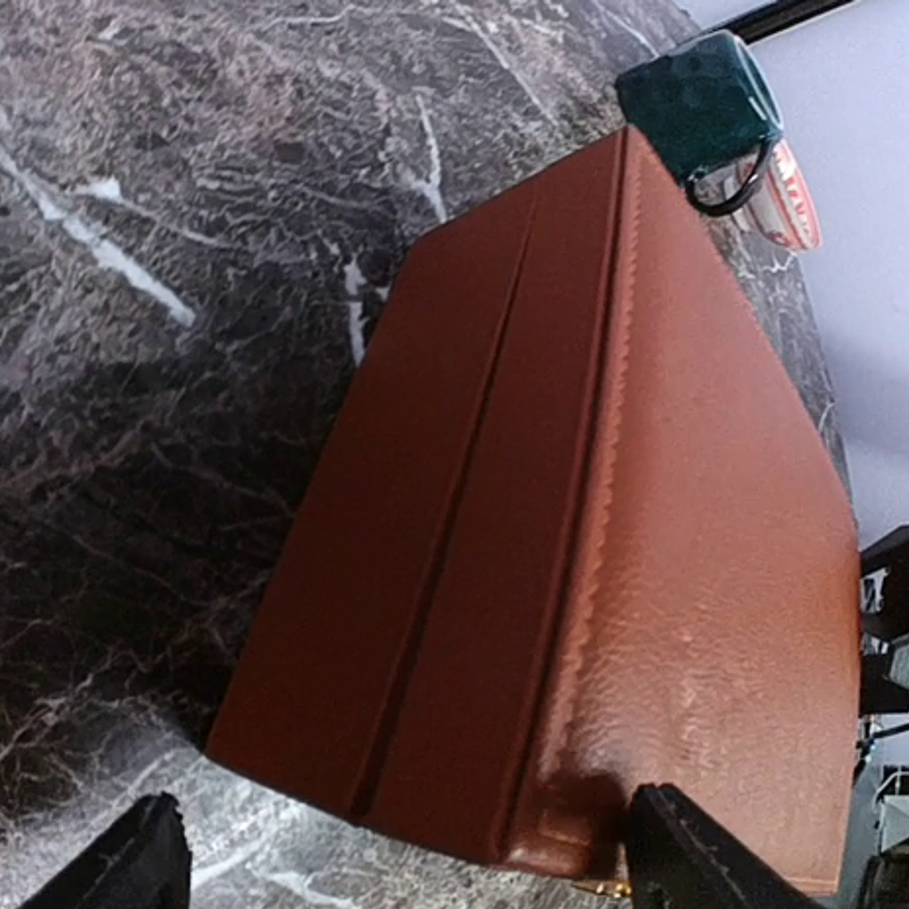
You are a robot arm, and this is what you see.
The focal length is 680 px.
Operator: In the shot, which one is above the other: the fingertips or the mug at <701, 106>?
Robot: The mug at <701, 106>.
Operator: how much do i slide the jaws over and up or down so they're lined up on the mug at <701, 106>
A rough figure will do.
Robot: Right: 18 cm; up: 15 cm.
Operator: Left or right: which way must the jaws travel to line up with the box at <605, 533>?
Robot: Right.
